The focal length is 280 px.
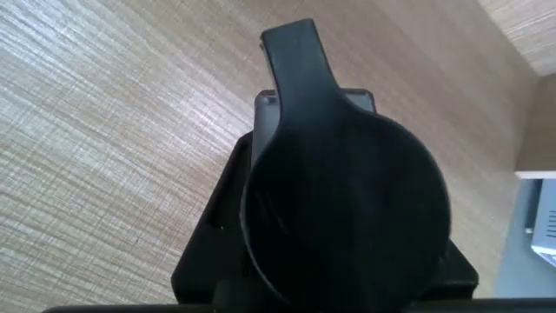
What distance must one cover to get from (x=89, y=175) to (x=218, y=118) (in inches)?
3.35

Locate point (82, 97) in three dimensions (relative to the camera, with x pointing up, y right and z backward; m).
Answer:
(0.034, -0.114, -0.165)

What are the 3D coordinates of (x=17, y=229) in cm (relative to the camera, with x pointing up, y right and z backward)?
(-3.9, -13.6, -14.7)

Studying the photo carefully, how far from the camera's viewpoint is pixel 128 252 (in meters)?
0.169

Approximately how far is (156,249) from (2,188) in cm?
8.5

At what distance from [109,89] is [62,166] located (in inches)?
2.04

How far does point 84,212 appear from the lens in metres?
0.162

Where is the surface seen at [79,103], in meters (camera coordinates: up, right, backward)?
(0.031, -0.116, -0.164)

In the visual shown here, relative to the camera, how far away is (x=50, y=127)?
158 mm

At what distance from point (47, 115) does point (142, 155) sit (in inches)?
2.12

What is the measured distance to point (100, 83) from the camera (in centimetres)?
16.9

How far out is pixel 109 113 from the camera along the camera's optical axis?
6.70 inches

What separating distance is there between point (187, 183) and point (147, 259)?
52 mm

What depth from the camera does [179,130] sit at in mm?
187

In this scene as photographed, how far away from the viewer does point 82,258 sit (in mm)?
159

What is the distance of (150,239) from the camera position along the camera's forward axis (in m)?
0.175

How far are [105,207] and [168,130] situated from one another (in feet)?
0.194

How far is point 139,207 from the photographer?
17.4cm
